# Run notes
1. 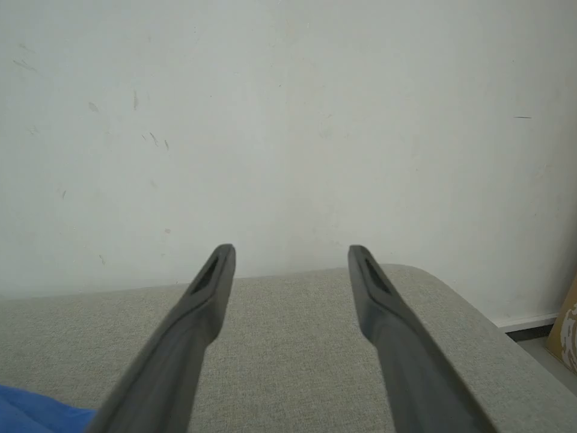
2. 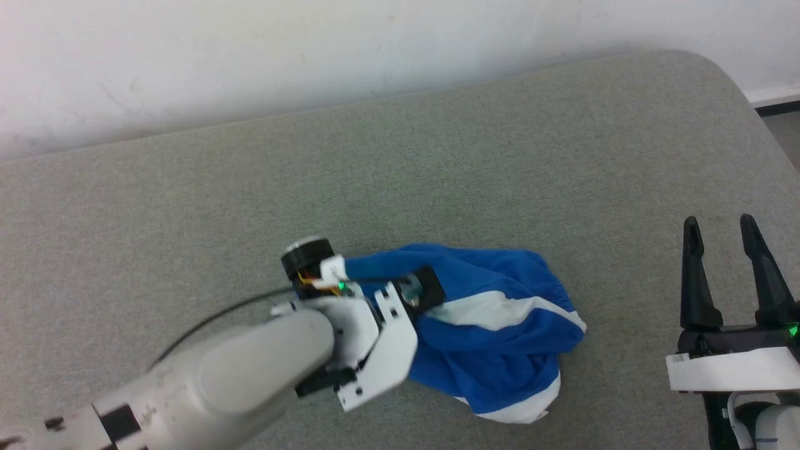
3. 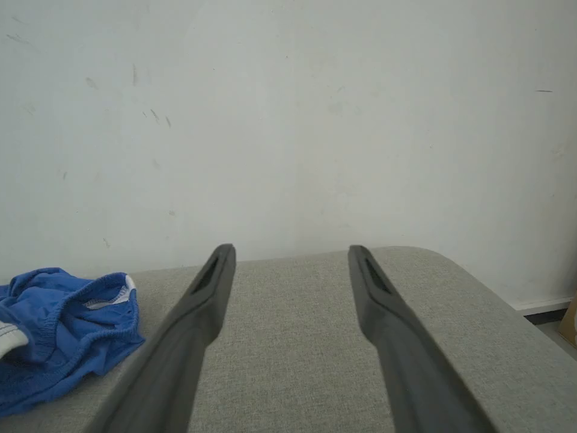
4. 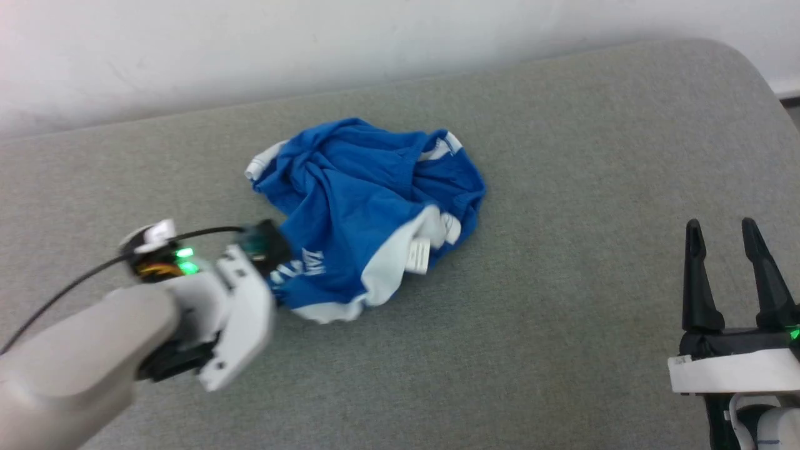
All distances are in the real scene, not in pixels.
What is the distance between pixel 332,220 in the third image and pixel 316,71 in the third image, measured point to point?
about 26.1 cm
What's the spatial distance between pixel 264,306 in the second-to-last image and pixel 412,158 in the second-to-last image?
about 37.6 cm
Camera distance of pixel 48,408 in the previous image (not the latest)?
about 22.5 cm
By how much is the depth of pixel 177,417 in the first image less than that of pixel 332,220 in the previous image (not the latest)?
50.1 cm
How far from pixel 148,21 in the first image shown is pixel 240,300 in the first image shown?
about 40.7 cm
